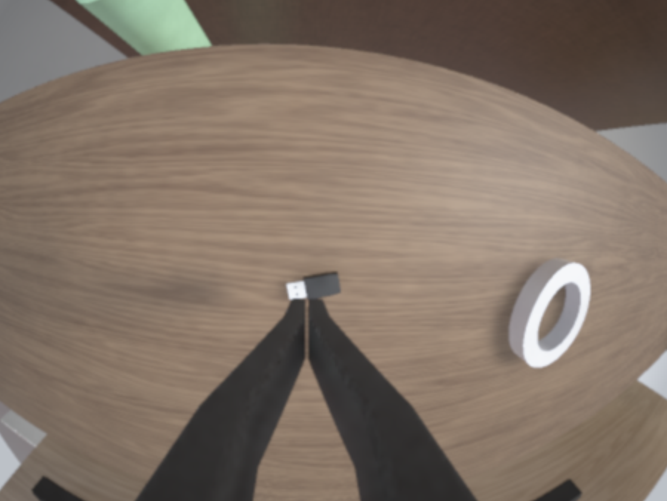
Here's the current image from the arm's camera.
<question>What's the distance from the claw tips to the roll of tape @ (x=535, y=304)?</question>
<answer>0.206 m</answer>
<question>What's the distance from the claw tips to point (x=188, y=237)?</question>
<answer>0.109 m</answer>
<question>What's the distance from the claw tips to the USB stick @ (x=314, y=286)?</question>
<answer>0.055 m</answer>
